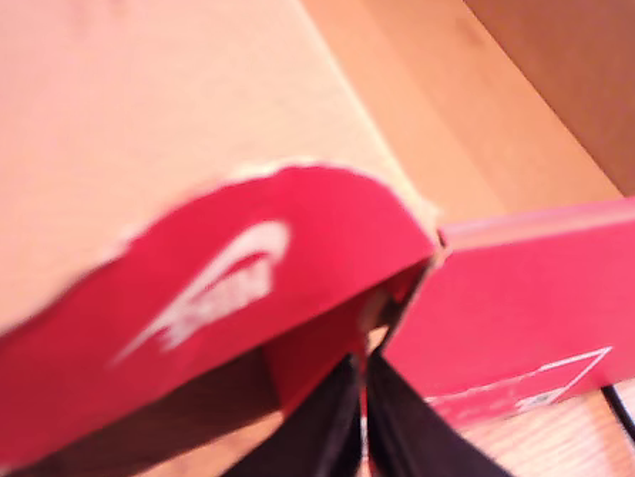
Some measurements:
depth reading for the spot at pixel (580, 375):
0.213 m
the spot at pixel (255, 413) camera range:
0.205 m
estimated depth of the spot at pixel (477, 366):
0.165 m
lens-to-spot at pixel (570, 23) distance:
0.337 m
